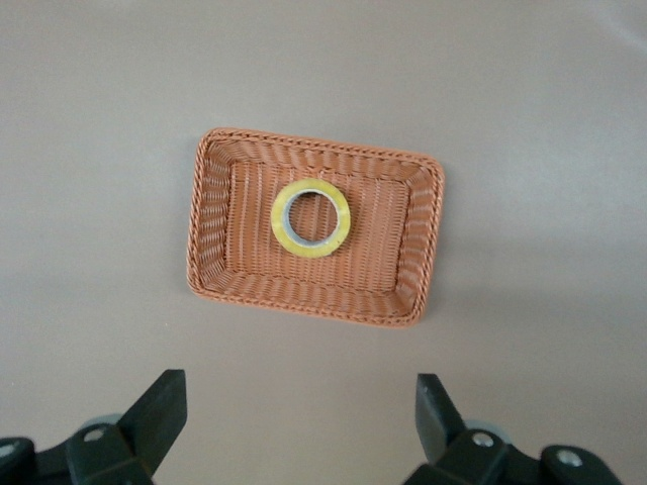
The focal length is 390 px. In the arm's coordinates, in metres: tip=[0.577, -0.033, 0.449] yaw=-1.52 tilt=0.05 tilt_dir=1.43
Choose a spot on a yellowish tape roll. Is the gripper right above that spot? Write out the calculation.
Yellowish tape roll: pixel (299, 247)
Spot straight below the gripper: (336, 264)
Error right in the image: about -0.052 m
Error up in the image: about 0.030 m
Image right, in the arm's axes = (cos(yaw), sin(yaw)) = (cos(-1.52), sin(-1.52)) = (0.051, -0.999)
Image up, in the arm's axes = (-sin(yaw), cos(yaw)) = (0.999, 0.051)
Move = error right * image right + error up * image up = -0.052 * (0.051, -0.999) + 0.030 * (0.999, 0.051) = (0.027, 0.053) m
New position = tip + move = (0.577, -0.033) + (0.027, 0.053) = (0.604, 0.020) m
Distance to move = sqrt(0.027^2 + 0.053^2) = 0.059 m
Lined up (within 0.02 m)? 0.059 >= 0.02, so no
